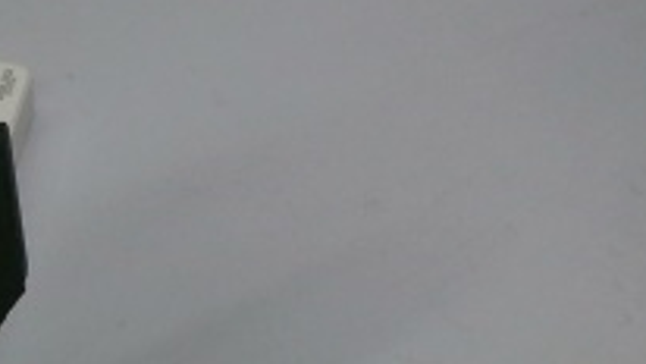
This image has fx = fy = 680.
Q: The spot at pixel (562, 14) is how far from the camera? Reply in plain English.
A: I'd estimate 0.426 m.
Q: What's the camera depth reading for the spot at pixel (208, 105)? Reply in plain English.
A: It's about 0.296 m away.
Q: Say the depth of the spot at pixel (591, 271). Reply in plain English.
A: 0.314 m, roughly.
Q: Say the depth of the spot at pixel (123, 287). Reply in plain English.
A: About 0.240 m.
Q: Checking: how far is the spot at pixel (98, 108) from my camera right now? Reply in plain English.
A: 0.277 m, roughly.
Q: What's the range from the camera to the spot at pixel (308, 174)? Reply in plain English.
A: 0.292 m, roughly.
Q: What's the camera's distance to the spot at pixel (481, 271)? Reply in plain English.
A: Roughly 0.294 m from the viewpoint.
